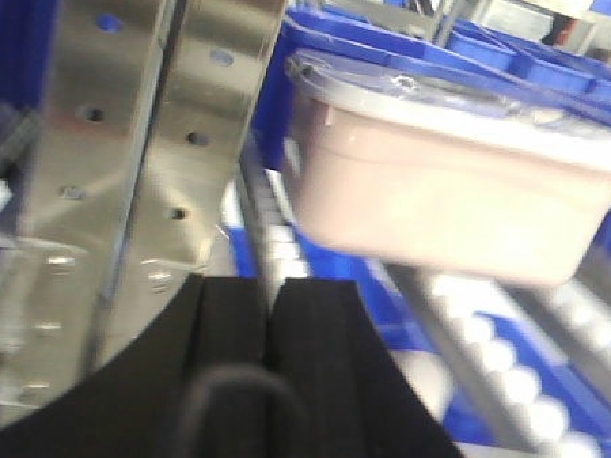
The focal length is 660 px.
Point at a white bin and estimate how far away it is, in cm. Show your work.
Location: (447, 189)
Edge pixels: (290, 140), (610, 209)
Span in pixels = √((610 - 290)² + (209 - 140)²) = 327 px
True span ≈ 27.8 cm
Distance = focal length · true span / span in pixels = 660 · 27.8 / 327 = 56.1 cm
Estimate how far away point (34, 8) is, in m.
0.640
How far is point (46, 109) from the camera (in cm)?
34.2
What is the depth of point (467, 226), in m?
0.566
